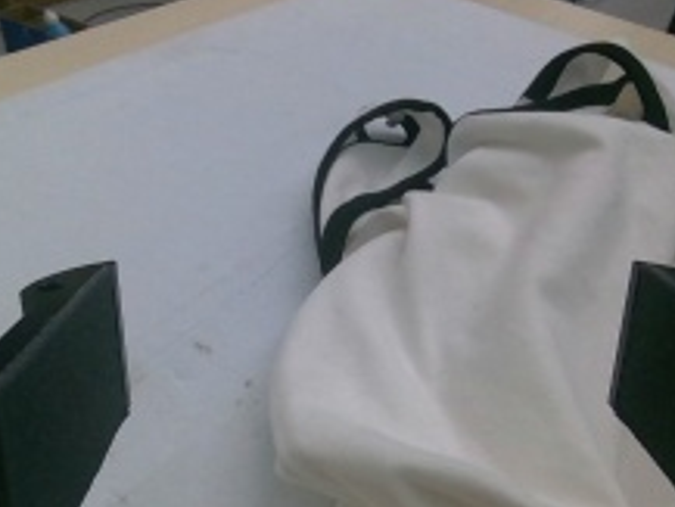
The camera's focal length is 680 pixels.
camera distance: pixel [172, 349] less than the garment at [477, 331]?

No.

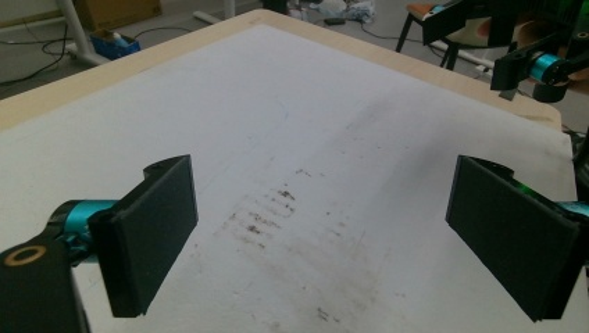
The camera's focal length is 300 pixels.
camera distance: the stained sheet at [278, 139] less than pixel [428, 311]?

No.

